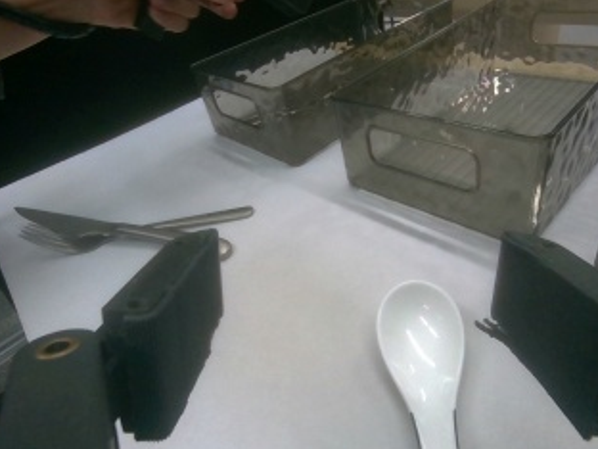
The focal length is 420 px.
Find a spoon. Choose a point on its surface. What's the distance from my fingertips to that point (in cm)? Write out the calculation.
Where the fingertips would meet: pixel (352, 251), depth ≈ 11.2 cm
Spoon: pixel (420, 327), depth ≈ 21.7 cm
Ahead = object depth - fingertip depth = 21.7 - 11.2 = 10.5 cm
Right of the fingertips ≈ 4.4 cm
Down from the fingertips ≈ 4.6 cm
Total distance = √(ahead² + right² + down²) = √(10.5² + 4.4² + 4.6²) = 12.3 cm
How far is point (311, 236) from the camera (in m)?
0.303
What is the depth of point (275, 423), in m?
0.200
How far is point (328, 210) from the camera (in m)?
0.325
